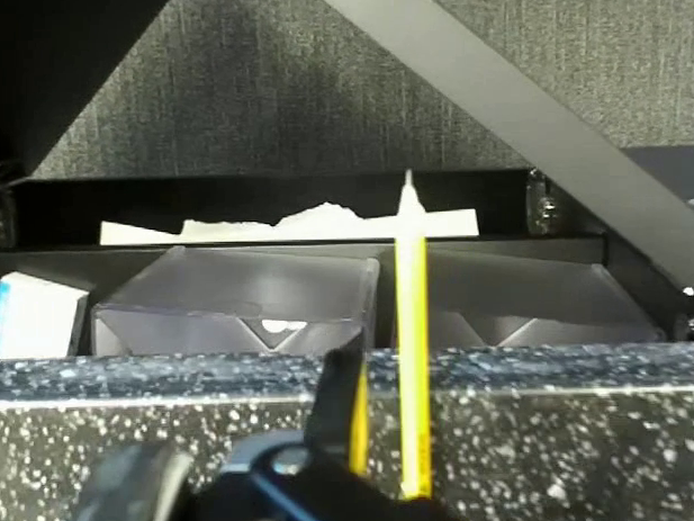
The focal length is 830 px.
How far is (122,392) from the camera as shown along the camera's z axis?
232mm

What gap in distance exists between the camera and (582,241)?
0.588 metres

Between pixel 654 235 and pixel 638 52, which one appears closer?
pixel 654 235

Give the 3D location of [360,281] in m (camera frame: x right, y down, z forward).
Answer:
(0.010, 0.014, 0.550)

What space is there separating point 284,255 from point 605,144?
38.8 centimetres

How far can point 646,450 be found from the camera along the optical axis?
0.216 m

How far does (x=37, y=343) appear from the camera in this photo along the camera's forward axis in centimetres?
62.0

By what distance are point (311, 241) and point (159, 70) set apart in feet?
1.773

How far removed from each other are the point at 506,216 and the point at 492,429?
71.5cm

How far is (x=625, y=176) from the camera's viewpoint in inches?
9.79

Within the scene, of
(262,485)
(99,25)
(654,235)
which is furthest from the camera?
(99,25)

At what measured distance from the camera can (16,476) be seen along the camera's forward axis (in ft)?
0.771

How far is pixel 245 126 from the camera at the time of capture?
3.569ft

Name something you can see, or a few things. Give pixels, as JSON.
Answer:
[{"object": "pencil", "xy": [413, 338]}]

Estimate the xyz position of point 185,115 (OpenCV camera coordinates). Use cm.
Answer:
(-20.2, -18.4, 109.2)

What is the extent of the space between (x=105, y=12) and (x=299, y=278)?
0.413 m

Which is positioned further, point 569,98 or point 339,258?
point 569,98

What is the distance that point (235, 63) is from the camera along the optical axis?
1068 mm
